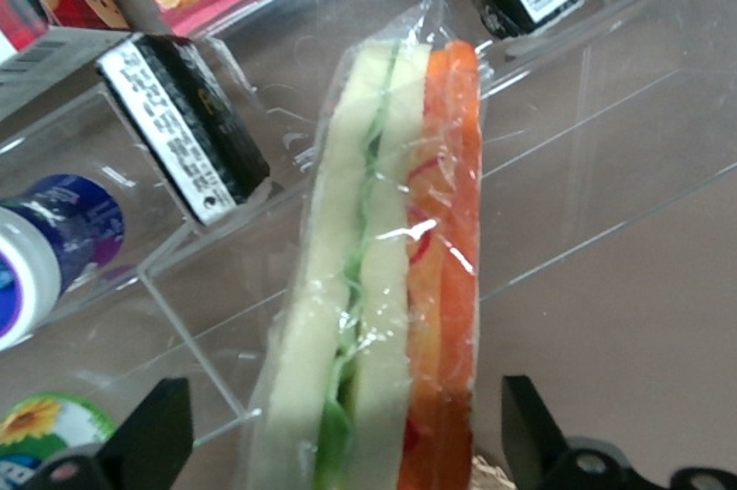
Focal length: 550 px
Is the sandwich at pixel (379,324) positioned less than 10 mm from the arm's fingertips? (yes/no)
=> no
